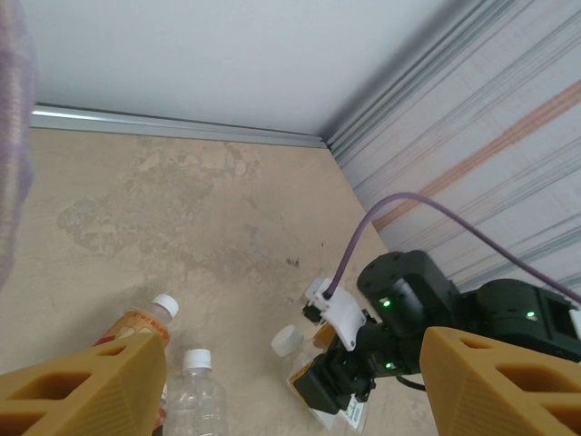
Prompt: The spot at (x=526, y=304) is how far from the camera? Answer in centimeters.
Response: About 29.5 centimeters.

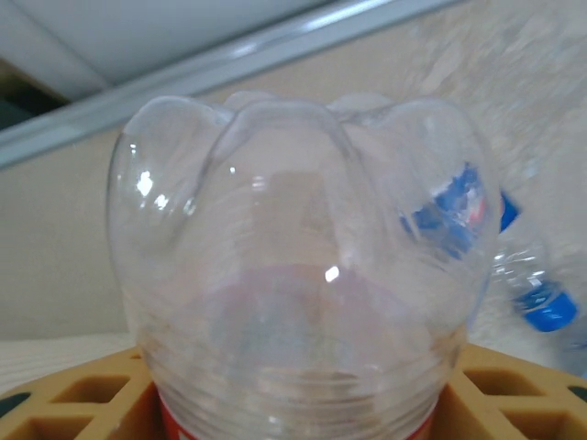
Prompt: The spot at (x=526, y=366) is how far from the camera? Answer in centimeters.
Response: About 7.0 centimeters.

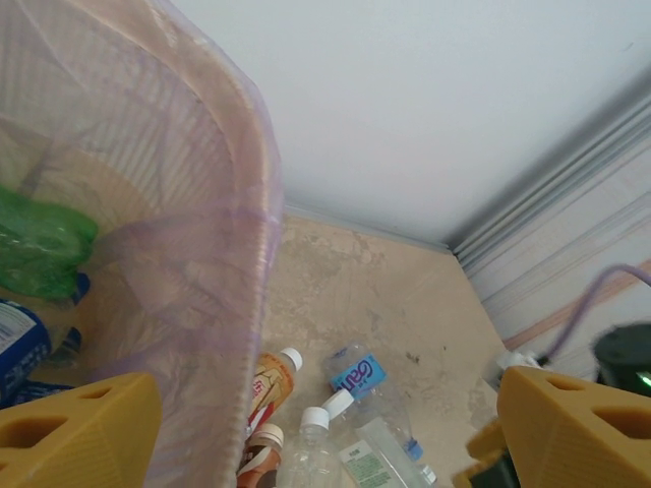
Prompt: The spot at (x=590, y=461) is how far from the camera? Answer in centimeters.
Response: About 6.3 centimeters.

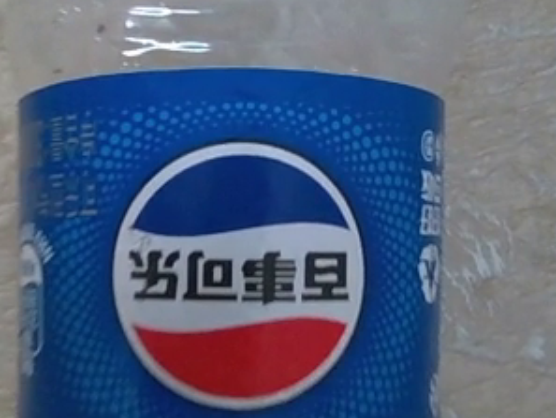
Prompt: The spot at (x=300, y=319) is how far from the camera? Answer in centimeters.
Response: About 7.5 centimeters.

